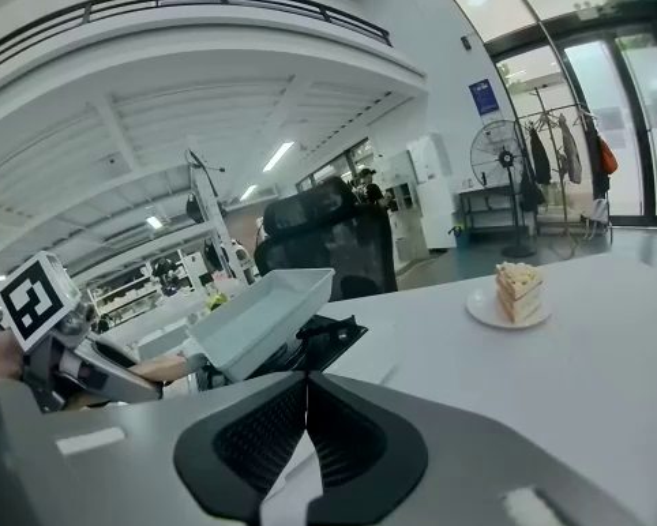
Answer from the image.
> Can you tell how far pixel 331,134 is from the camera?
Around 4.08 metres
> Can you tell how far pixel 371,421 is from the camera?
Around 0.08 metres
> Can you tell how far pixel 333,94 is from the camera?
Around 2.55 metres
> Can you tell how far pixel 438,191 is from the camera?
Around 2.80 metres
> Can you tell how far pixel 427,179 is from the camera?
Around 2.86 metres
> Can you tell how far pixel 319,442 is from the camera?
Around 0.08 metres
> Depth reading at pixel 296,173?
Around 4.45 metres
